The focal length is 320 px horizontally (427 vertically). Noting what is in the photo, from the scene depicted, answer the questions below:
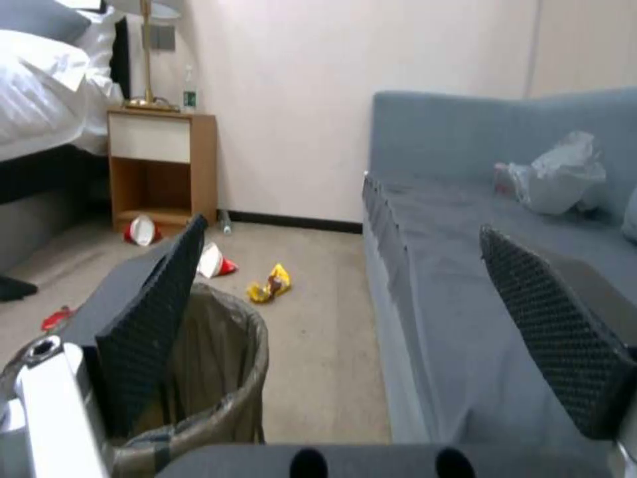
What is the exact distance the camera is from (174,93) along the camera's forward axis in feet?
5.16

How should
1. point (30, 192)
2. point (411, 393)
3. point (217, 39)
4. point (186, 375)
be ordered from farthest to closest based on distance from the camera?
point (217, 39) → point (30, 192) → point (186, 375) → point (411, 393)

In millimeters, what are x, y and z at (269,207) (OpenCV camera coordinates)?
(-267, -121, 1696)

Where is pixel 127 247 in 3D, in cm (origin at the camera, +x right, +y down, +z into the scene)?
(-78.2, 3.0, 130.1)

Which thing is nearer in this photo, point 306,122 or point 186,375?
point 186,375

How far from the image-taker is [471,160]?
1.43 meters

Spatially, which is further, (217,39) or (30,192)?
(217,39)

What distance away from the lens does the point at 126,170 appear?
1459mm

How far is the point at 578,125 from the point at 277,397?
1067 millimetres

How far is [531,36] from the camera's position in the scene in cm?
147.6

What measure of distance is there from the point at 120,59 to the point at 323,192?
1.09m

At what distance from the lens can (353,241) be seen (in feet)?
5.35

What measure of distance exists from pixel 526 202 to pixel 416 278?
26.63 inches

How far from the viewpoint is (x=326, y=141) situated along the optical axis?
160.3 cm

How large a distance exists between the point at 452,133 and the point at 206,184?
113.5cm

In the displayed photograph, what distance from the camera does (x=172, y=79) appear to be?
1561 millimetres

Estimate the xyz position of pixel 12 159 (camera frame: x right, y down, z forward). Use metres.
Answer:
(-0.981, -0.188, 1.015)

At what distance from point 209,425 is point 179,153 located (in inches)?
49.33

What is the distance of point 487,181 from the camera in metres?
1.38

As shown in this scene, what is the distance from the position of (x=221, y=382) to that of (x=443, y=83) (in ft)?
4.83

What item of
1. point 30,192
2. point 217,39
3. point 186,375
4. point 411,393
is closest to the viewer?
point 411,393

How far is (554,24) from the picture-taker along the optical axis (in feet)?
4.45
